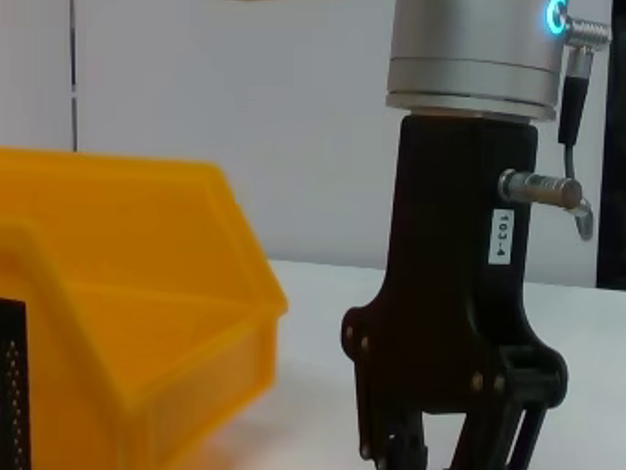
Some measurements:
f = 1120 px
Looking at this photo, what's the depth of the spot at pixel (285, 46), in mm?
807mm
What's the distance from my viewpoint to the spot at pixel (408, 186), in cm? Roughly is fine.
35cm
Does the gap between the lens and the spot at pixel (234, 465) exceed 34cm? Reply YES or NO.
YES
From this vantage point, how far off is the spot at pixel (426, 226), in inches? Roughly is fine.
13in
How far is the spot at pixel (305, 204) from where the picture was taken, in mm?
829mm
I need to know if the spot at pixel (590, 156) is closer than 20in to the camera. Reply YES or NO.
NO
